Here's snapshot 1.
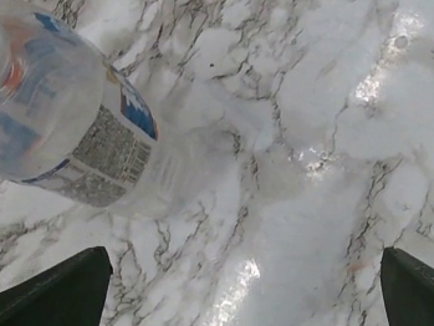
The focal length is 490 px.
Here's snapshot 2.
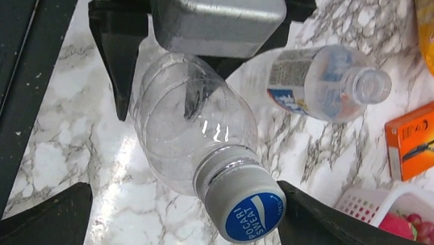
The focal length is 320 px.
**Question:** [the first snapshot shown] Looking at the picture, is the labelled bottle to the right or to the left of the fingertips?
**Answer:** Left

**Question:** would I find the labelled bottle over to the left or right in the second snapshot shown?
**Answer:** Right

